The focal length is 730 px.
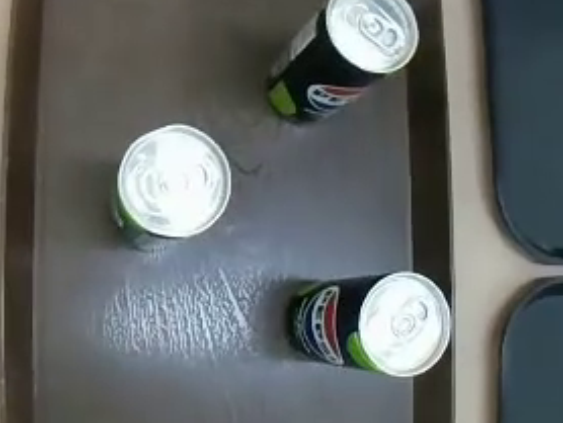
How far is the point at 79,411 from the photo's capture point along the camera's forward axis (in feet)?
1.37

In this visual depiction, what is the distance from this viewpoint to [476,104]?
52.5cm

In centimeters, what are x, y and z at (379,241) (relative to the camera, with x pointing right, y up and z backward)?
(6.6, -2.0, -48.5)

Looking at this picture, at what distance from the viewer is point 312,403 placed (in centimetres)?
45.9

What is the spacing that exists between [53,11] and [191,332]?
0.22 m

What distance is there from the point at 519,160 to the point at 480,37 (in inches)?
3.85

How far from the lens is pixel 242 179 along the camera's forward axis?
462 mm

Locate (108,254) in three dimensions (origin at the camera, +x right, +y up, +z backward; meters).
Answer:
(-0.105, -0.024, -0.433)

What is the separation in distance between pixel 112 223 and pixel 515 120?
0.30 meters

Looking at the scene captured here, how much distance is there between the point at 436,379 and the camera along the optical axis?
0.47 metres

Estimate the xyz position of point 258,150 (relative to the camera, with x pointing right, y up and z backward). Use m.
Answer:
(-0.015, 0.039, -0.467)

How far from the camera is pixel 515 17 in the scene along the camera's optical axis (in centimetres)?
54.4

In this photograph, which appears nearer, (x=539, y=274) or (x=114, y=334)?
(x=114, y=334)

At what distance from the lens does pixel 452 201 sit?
482 mm

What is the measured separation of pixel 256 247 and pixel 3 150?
16.7 centimetres

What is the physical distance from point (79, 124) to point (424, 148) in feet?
0.75

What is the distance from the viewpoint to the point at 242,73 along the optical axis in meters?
0.47

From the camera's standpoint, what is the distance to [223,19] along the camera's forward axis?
18.59 inches

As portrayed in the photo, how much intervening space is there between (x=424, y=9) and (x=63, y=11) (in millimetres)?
245
